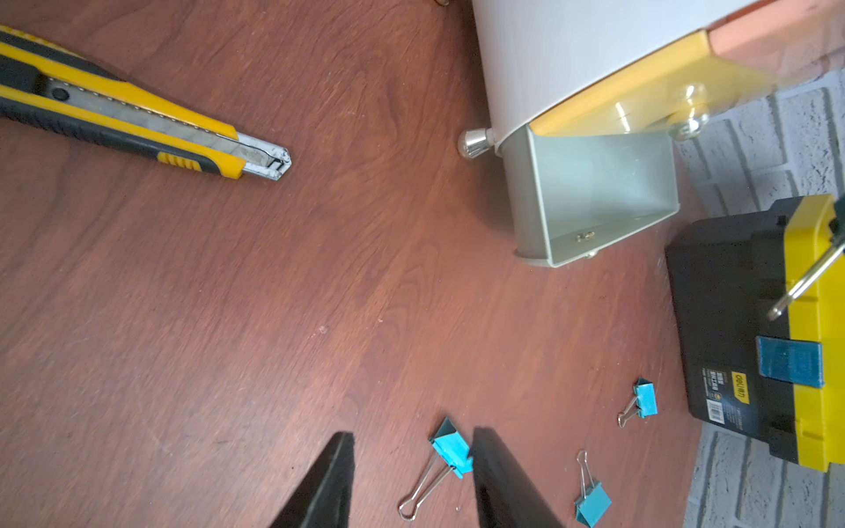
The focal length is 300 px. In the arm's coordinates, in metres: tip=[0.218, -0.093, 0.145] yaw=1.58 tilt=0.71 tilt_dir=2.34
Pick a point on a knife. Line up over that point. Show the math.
Knife: at (137, 119)
Where the gripper would land: (316, 346)
Error right in the image ≈ -0.091 m
Error up in the image ≈ 0.123 m
Image right, in the arm's axes = (cos(yaw), sin(yaw)) = (cos(1.58), sin(1.58)) = (-0.009, 1.000)
Image up, in the arm's axes = (-sin(yaw), cos(yaw)) = (-1.000, -0.009)
Move = error right · image right + error up · image up = -0.091 · (-0.009, 1.000) + 0.123 · (-1.000, -0.009) = (-0.122, -0.092) m
Target = tip + move = (0.218, -0.093) + (-0.122, -0.092) = (0.096, -0.185) m
Distance to move = √((-0.122)² + (-0.092)²) = 0.153 m
Already lined up (within 0.02 m)? 0.153 ≥ 0.02, so no
